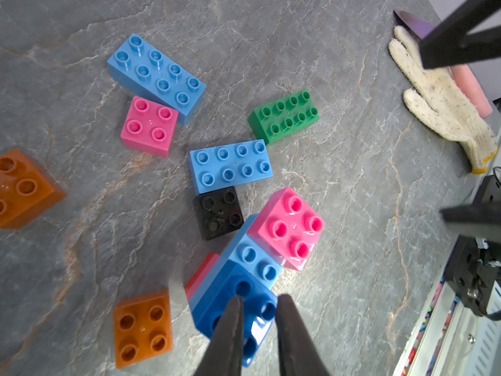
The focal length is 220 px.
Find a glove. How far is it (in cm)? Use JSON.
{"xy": [444, 110], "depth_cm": 32.9}
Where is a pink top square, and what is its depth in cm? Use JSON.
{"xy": [150, 120], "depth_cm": 16.4}
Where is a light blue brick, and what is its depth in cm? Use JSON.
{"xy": [144, 70], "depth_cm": 16.8}
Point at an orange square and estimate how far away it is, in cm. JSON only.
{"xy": [144, 338], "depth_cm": 13.7}
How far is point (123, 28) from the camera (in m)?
0.188
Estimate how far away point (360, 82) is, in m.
0.283
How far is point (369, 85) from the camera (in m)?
0.290
